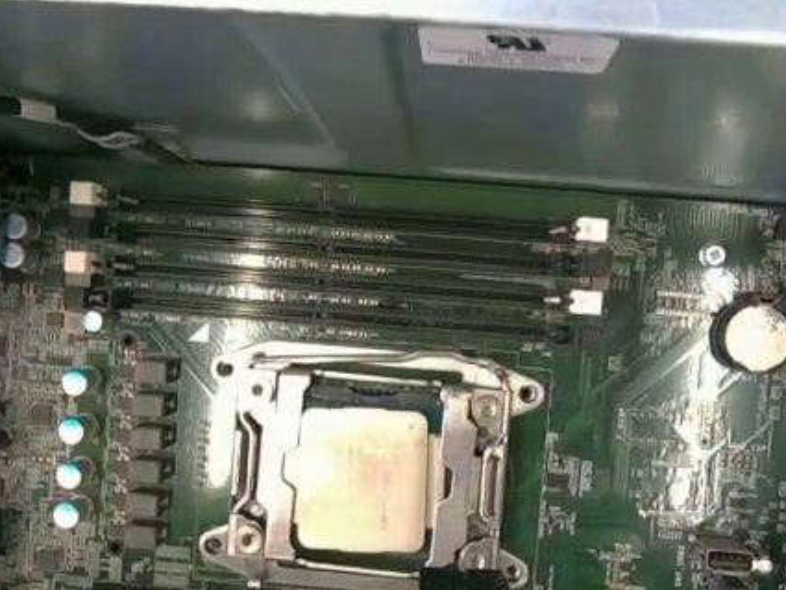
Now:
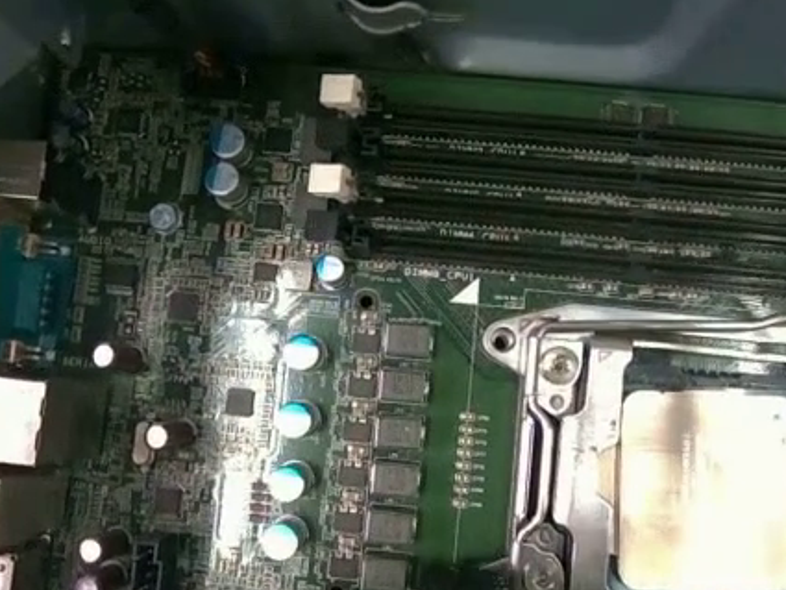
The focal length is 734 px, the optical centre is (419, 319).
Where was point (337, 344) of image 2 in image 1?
[109, 372]
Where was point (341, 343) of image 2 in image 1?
[111, 371]
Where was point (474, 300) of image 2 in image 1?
[205, 338]
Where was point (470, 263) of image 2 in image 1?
[202, 311]
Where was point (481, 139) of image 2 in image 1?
[208, 217]
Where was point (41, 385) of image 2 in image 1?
out of view
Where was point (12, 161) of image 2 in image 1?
out of view
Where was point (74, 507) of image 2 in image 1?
out of view
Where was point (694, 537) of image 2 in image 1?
[351, 511]
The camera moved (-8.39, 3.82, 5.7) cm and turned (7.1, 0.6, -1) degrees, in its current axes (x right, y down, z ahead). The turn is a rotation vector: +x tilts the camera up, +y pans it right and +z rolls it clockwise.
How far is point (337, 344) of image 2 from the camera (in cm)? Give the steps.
Match in image 1: (109, 372)
Lens distortion: small
With the camera's turn undone = (109, 372) rotated by (-7.1, -0.6, 1) degrees = (93, 460)
Shift in x = 93 - 337 = -244 px
Pixels from centre = 93 - 419 = -326 px
Depth = (focal length * move right - pixels from centre * move ahead) / shift = (734 * (-8.39) - (-326) * 5.7) / (-244) = (-6158.26 - (-1858.2)) / (-244) = -4300.06 / (-244) = 17.6 cm
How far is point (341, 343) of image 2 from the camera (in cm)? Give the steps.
Match in image 1: (111, 371)
Lens distortion: small
With the camera's turn undone = (111, 371) rotated by (-7.1, -0.6, 1) degrees = (95, 459)
Shift in x = 95 - 341 = -246 px
Pixels from centre = 95 - 419 = -324 px
Depth = (focal length * move right - pixels from centre * move ahead) / shift = (734 * (-8.39) - (-324) * 5.7) / (-246) = (-6158.26 - (-1846.8)) / (-246) = -4311.46 / (-246) = 17.5 cm
